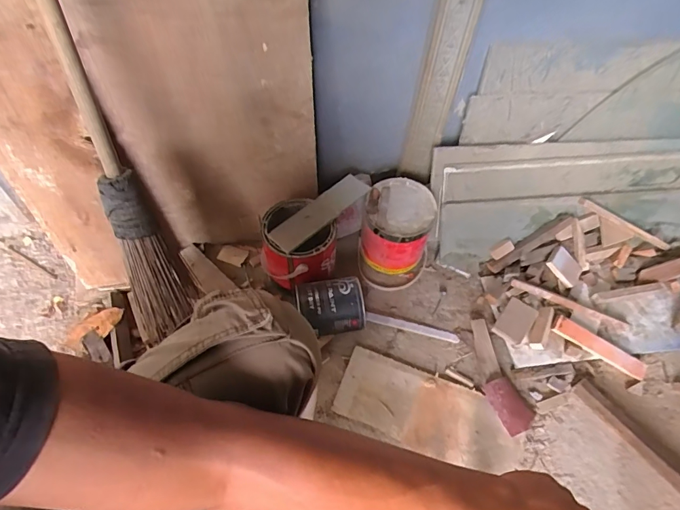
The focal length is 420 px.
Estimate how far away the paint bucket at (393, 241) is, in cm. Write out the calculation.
Opposite edges: (406, 177), (385, 290)
Real size ≈ 25.3 cm
Apparent size = sqrt((406 - 385)^2 + (290 - 177)^2) = 115 px
Distance = focal length * real size / apparent size = 420 * 25.3 / 115 = 92.4 cm
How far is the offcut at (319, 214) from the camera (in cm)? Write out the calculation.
Opposite edges: (276, 244), (362, 181)
Real size ≈ 21.7 cm
Apparent size = sqrt((362 - 276)^2 + (244 - 181)^2) = 107 px
Distance = focal length * real size / apparent size = 420 * 21.7 / 107 = 85.2 cm
